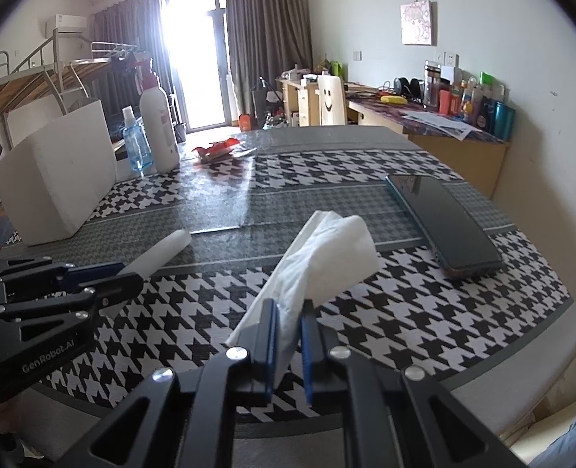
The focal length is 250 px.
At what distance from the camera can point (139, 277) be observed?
14.1 centimetres

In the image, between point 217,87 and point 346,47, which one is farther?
point 217,87

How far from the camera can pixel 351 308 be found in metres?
0.149

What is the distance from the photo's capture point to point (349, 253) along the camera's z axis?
0.429ft

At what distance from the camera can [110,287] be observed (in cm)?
12.0

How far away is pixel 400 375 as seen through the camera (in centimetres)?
6.1

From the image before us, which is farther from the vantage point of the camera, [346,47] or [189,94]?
[189,94]

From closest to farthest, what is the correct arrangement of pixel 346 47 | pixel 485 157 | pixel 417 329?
pixel 417 329 → pixel 485 157 → pixel 346 47

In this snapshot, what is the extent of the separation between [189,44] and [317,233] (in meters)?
4.019

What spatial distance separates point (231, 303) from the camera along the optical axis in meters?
0.158

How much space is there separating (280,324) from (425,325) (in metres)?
0.099

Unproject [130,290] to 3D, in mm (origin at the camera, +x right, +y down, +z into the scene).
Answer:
(-104, 36, 134)

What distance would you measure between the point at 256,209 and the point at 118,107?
410.6 centimetres

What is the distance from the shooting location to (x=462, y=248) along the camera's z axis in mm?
166

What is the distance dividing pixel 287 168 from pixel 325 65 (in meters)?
2.644

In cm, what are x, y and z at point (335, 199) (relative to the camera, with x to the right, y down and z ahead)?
(5.0, -3.6, 25.2)

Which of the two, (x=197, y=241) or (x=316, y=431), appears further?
(x=197, y=241)

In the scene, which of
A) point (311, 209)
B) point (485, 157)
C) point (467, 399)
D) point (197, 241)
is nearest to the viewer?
point (467, 399)

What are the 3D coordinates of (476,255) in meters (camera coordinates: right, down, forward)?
(0.156, 0.016, 0.158)

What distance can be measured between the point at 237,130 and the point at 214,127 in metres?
0.595

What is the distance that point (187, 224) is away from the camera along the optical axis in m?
0.232

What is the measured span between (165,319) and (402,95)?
1.320 metres

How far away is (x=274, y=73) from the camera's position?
2996 millimetres
